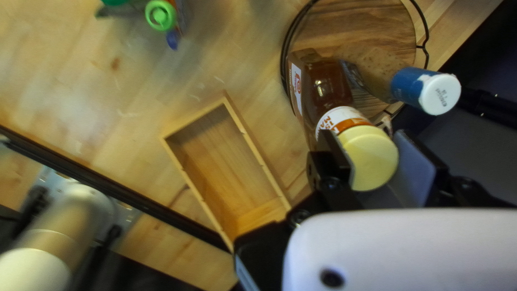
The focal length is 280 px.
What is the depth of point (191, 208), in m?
0.577
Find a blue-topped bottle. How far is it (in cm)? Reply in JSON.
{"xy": [428, 89], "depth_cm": 27.4}
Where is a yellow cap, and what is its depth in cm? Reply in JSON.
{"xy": [372, 152], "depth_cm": 15.0}
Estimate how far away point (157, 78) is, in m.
0.468
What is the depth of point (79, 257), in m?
0.430
